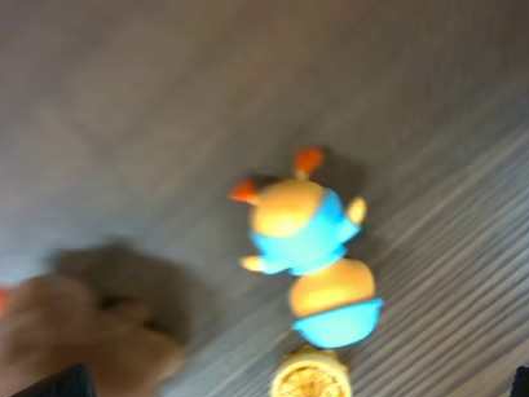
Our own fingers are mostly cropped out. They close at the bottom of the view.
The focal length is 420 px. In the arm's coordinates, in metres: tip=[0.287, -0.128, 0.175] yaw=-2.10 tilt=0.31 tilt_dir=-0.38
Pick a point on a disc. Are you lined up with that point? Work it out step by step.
Disc: at (309, 396)
Spot straight below the gripper: (319, 259)
Error right in the picture ≈ -0.006 m
Error up in the picture ≈ -0.094 m
Picture right, in the arm's axes = (cos(yaw), sin(yaw)) = (cos(-2.10), sin(-2.10)) = (-0.505, -0.863)
Picture up, in the arm's axes = (-sin(yaw), cos(yaw)) = (0.863, -0.505)
Move = error right × picture right + error up × picture up = -0.006 × (-0.505, -0.863) + (-0.094) × (0.863, -0.505) = (-0.078, 0.053) m
Goal = tip + move = (0.287, -0.128) + (-0.078, 0.053) = (0.209, -0.075) m
Length of the move = √((-0.078)² + 0.053²) = 0.094 m
Lined up (within 0.02 m)? 0.094 ≥ 0.02, so no
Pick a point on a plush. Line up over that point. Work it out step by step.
Plush: at (89, 343)
Spot straight below the gripper: (319, 259)
Error right in the picture ≈ -0.128 m
Error up in the picture ≈ -0.045 m
Picture right, in the arm's axes = (cos(yaw), sin(yaw)) = (cos(-2.10), sin(-2.10)) = (-0.505, -0.863)
Picture up, in the arm's axes = (-sin(yaw), cos(yaw)) = (0.863, -0.505)
Move = error right × picture right + error up × picture up = -0.128 × (-0.505, -0.863) + (-0.045) × (0.863, -0.505) = (0.026, 0.133) m
Goal = tip + move = (0.287, -0.128) + (0.026, 0.133) = (0.313, 0.005) m
Length of the move = √(0.026² + 0.133²) = 0.136 m
Lined up to begin with (within 0.02 m)? 0.136 ≥ 0.02, so no
